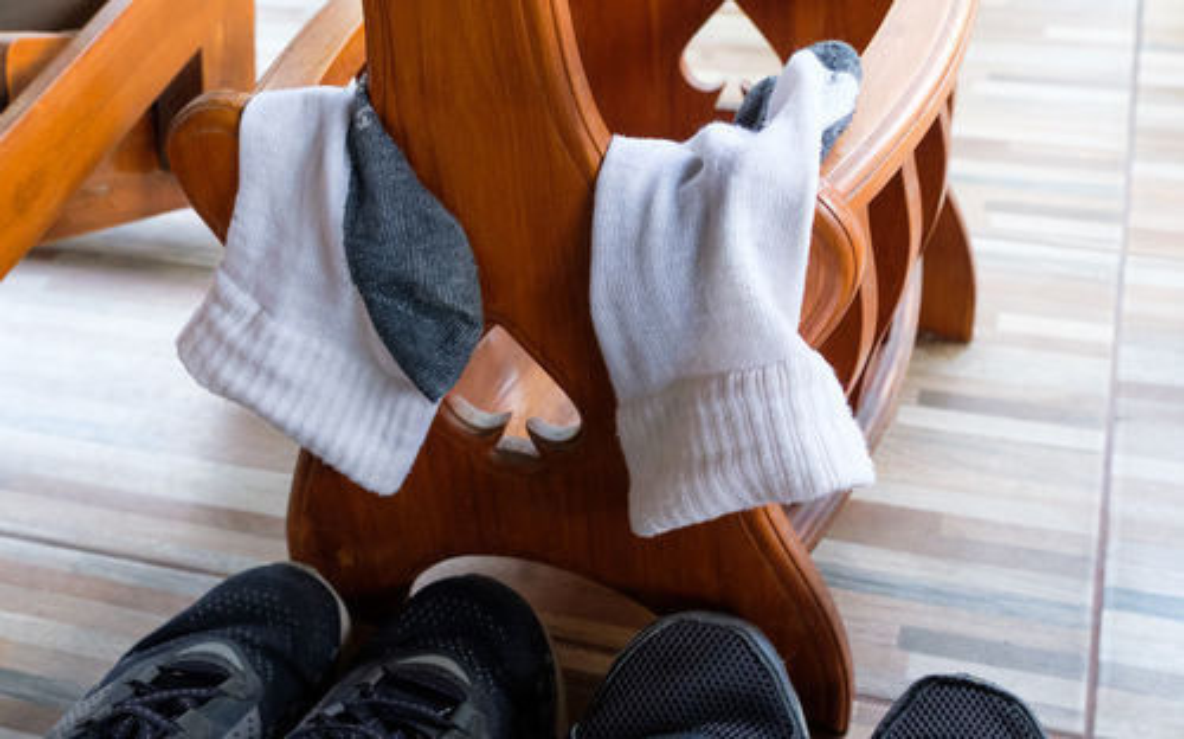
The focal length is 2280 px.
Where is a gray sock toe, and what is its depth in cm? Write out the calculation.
Pixel: (408, 259)
Opposite edges: (358, 86), (448, 389)
Apparent size = √((448 - 358)² + (389 - 86)²) = 316 px
True size ≈ 11.5 cm
Depth = focal length × true size / apparent size = 2280 × 11.5 / 316 = 83.0 cm
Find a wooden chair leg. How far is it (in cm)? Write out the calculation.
Pixel: (948, 275)
Opposite edges: (948, 193), (948, 337)
Apparent size = 337 - 193 = 144 px
True size ≈ 7.5 cm
Depth = focal length × true size / apparent size = 2280 × 7.5 / 144 = 118.8 cm
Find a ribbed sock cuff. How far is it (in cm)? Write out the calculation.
Pixel: (306, 387)
Opposite edges: (192, 318), (417, 453)
Apparent size = √((417 - 192)² + (453 - 318)²) = 262 px
True size ≈ 9.8 cm
Depth = focal length × true size / apparent size = 2280 × 9.8 / 262 = 85.3 cm
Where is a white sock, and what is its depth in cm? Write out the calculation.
Pixel: (721, 313)
Opposite edges: (711, 517), (801, 53)
Apparent size = √((801 - 711)² + (517 - 53)²) = 473 px
True size ≈ 16.6 cm
Depth = focal length × true size / apparent size = 2280 × 16.6 / 473 = 80.0 cm
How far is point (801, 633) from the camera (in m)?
0.921
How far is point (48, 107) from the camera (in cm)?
94.6
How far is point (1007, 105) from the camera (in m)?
1.500
